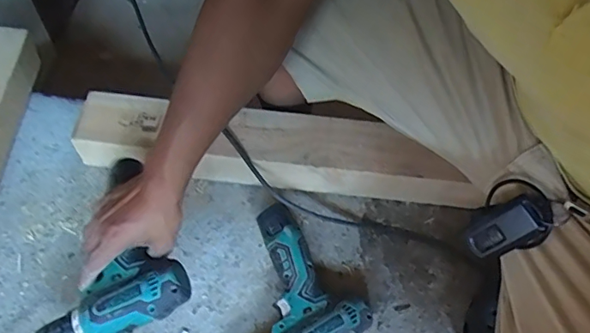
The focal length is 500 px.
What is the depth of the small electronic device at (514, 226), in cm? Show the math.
Edge pixels: (464, 235), (552, 213)
True span ≈ 7.5 cm
Span in pixels = sqrt((552 - 464)^2 + (235 - 213)^2) = 91 px
Depth = focal length * true span / span in pixels = 500 * 7.5 / 91 = 41.2 cm
